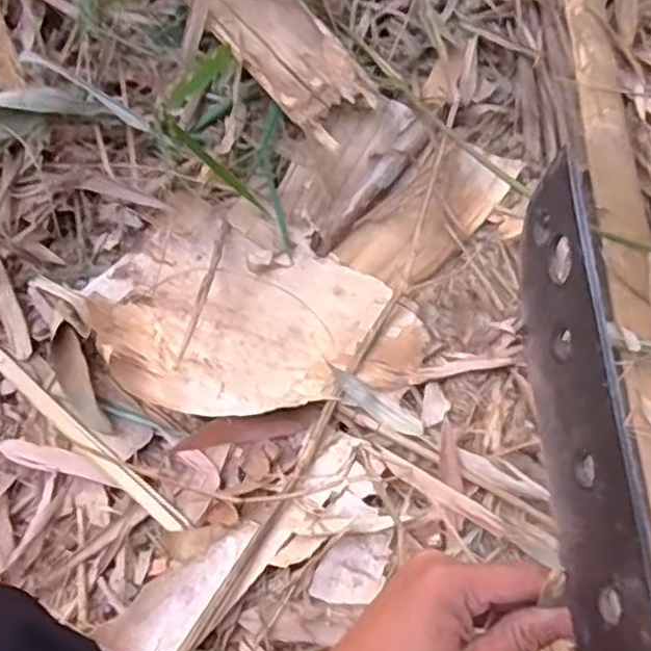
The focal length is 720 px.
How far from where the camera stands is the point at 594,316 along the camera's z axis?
0.281 metres

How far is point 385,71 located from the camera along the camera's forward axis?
93.1 cm

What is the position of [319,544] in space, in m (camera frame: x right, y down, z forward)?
(-0.006, 0.210, 0.676)

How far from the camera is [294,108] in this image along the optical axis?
86.9cm

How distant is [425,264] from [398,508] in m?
0.290

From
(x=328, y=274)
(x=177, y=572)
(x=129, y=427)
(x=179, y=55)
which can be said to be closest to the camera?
(x=177, y=572)

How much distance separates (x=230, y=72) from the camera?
93.4 cm

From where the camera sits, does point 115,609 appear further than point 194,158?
No

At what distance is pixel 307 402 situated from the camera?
73.4 cm

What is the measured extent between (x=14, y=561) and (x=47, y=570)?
0.111 feet

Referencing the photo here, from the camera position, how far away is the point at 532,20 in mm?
929

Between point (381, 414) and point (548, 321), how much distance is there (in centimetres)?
43.2

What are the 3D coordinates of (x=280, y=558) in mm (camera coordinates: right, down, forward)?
(-43, 224, 674)

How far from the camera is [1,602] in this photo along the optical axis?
1.112ft

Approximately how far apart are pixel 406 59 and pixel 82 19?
404 millimetres

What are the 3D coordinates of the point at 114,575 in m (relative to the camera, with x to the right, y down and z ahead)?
(-0.211, 0.250, 0.702)

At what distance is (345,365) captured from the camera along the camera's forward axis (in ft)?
2.483

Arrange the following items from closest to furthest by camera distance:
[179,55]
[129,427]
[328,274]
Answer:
[129,427]
[328,274]
[179,55]

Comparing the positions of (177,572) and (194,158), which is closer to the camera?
(177,572)

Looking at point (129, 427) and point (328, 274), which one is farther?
point (328, 274)

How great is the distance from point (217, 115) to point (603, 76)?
458 mm

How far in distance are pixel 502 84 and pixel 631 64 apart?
14.5 centimetres

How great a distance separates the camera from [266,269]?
33.79 inches
